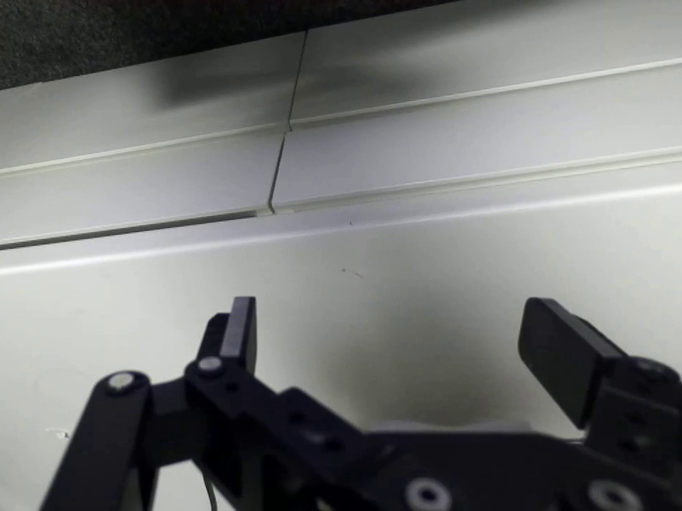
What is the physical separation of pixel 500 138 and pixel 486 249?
0.125 metres

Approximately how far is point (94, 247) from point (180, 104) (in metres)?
0.376

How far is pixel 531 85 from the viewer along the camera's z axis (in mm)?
533

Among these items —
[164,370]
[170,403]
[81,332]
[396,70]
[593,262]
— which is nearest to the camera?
[170,403]

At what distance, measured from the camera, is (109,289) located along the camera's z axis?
39.5cm

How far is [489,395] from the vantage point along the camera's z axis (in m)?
0.476

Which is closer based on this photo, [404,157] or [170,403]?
[170,403]

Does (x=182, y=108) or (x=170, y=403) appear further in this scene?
(x=182, y=108)

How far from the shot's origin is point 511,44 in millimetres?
662

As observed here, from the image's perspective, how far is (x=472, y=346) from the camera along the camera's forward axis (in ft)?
1.430

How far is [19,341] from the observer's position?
1.424 feet

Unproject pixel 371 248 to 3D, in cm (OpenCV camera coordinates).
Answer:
(2.2, -0.6, 37.1)

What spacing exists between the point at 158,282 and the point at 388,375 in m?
0.225

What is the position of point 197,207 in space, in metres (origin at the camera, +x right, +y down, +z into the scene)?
(-0.130, -0.044, 0.429)

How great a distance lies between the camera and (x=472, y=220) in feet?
1.175

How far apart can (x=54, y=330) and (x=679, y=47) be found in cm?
69.1

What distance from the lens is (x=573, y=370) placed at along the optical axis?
0.139 meters

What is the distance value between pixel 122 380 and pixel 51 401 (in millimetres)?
479

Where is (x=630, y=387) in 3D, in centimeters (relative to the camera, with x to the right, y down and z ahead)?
(6.3, 2.9, 11.4)

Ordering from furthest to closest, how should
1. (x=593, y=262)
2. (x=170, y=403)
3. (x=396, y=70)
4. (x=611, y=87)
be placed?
(x=396, y=70) > (x=611, y=87) > (x=593, y=262) > (x=170, y=403)

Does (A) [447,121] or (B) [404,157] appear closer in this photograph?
(B) [404,157]

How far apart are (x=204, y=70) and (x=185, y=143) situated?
0.345 metres

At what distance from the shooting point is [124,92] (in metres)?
0.809
